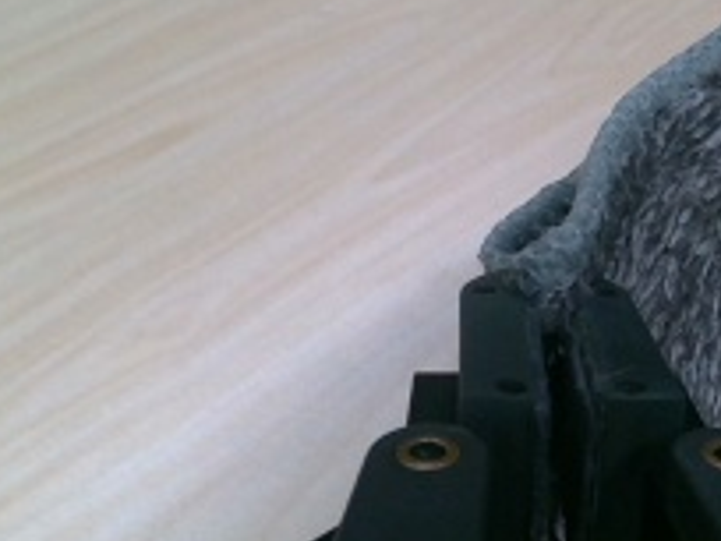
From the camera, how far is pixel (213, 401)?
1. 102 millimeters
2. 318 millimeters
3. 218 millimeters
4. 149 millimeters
3.

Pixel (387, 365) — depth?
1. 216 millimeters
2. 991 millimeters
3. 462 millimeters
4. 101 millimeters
1.

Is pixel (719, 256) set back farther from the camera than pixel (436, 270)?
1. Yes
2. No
2.

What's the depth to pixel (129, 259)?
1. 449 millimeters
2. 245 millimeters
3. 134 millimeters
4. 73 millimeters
2.

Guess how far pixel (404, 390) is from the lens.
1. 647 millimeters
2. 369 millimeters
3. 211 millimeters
3.

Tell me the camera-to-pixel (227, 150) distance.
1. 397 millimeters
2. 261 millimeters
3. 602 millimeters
2.

